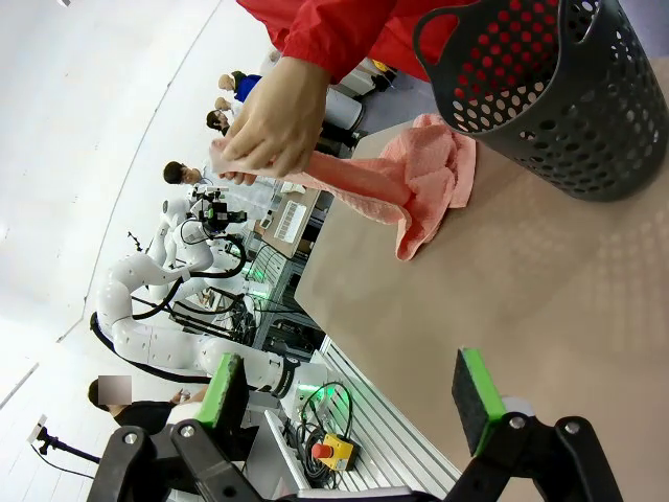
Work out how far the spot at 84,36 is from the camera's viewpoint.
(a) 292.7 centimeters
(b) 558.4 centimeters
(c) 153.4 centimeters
(a)

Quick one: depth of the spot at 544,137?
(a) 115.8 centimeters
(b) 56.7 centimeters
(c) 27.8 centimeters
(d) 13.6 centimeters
(c)

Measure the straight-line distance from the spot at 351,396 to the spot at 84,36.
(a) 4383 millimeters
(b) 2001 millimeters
(a)

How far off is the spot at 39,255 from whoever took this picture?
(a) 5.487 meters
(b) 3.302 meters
(b)

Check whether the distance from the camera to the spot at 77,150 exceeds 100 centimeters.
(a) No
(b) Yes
(b)

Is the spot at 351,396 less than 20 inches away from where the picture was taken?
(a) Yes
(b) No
(b)

